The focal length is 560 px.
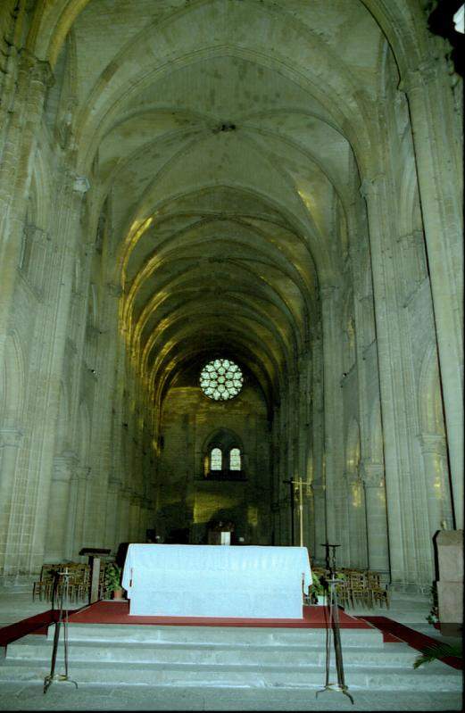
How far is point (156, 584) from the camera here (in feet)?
26.9

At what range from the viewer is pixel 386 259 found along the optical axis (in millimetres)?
14672

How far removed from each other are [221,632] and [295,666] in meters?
1.03

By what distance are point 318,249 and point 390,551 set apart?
13.8 meters

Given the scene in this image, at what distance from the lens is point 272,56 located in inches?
699

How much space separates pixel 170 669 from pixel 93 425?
1556 cm

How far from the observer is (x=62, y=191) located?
50.9ft

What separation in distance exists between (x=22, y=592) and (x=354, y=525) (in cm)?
1103

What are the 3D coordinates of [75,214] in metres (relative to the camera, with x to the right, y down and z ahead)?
(-4.43, -4.00, 15.85)

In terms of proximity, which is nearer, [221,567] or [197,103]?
[221,567]

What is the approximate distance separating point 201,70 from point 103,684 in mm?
18793

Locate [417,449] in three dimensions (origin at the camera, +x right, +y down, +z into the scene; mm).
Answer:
(4189, 2105, 12750)

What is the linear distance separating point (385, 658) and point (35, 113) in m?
11.9

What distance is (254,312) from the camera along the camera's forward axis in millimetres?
36656

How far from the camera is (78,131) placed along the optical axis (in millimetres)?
16359

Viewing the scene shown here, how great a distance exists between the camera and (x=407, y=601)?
39.3ft

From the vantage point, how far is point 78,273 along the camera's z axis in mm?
18188

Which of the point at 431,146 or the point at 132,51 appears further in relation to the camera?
the point at 132,51

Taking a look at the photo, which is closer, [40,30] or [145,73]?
[40,30]

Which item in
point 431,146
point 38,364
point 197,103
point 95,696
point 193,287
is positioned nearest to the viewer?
point 95,696

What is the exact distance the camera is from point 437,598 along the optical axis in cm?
906

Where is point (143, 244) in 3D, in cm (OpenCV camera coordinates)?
(-426, -537, 2684)

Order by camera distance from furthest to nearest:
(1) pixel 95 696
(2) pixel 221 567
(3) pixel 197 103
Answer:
(3) pixel 197 103, (2) pixel 221 567, (1) pixel 95 696
